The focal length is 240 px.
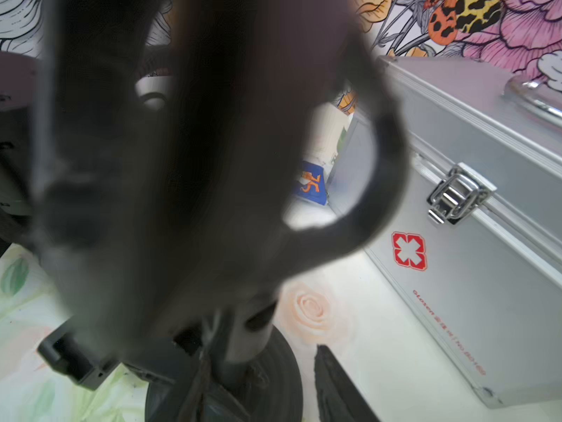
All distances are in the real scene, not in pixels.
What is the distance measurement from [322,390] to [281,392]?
0.119m

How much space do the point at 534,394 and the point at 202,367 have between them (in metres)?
0.237

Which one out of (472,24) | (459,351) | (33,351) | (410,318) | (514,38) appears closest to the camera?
(33,351)

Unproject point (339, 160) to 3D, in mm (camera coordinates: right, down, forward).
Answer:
(68, -55, 291)

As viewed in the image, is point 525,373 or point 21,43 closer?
point 525,373

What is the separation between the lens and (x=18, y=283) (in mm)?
189

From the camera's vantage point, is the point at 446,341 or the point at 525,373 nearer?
the point at 525,373

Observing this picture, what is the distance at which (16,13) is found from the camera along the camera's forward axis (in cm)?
36.5

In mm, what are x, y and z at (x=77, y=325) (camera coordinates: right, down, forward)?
(-102, 54, 108)

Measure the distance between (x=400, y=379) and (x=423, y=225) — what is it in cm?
12.5

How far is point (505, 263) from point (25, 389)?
34.6 cm

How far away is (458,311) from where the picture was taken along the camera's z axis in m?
0.207

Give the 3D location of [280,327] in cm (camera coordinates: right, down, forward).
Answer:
(-0.2, 9.9, 21.1)

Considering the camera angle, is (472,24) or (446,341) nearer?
(446,341)

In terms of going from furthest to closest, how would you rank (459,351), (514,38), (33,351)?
(514,38) > (459,351) > (33,351)

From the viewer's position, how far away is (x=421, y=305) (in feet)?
0.779

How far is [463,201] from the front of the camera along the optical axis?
184mm

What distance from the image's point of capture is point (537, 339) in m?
0.168

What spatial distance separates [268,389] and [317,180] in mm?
219

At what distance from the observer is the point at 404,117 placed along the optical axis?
21.3 cm

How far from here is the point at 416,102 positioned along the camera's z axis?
20.3cm

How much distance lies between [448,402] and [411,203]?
15.8cm

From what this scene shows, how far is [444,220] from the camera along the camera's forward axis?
0.656 ft
